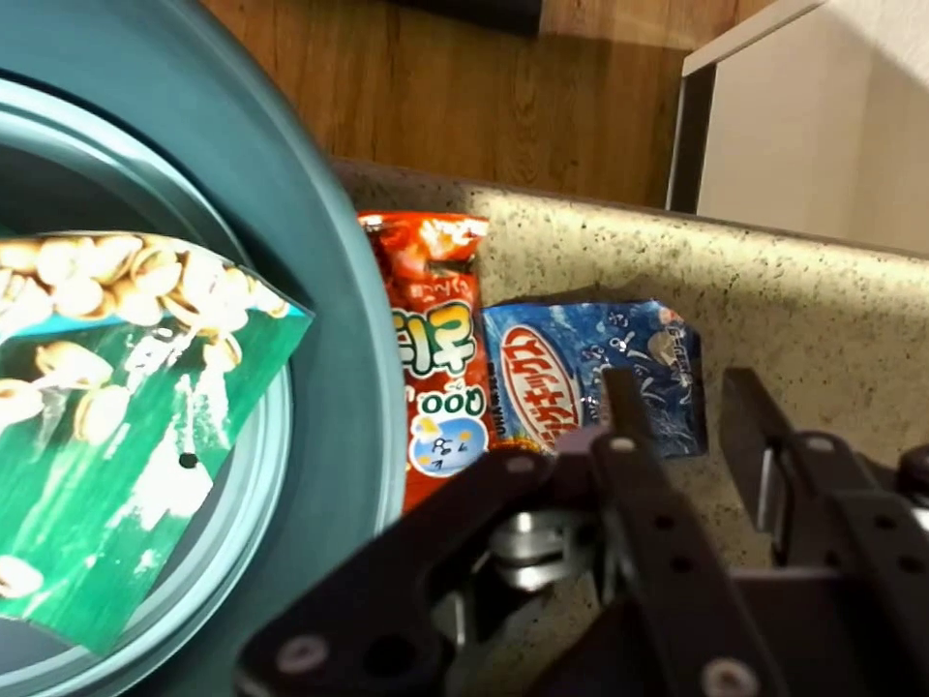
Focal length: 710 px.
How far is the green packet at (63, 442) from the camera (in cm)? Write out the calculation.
Physical span ~ 12.7 cm
Opposite edges: (8, 616), (131, 234)
Span in pixels = sqrt((131 - 8)**2 + (616 - 234)**2) = 401 px
Depth = focal length * physical span / span in pixels = 710 * 12.7 / 401 = 22.5 cm
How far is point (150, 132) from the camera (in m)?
0.23
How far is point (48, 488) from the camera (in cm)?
21.7
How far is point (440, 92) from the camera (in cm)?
114.3
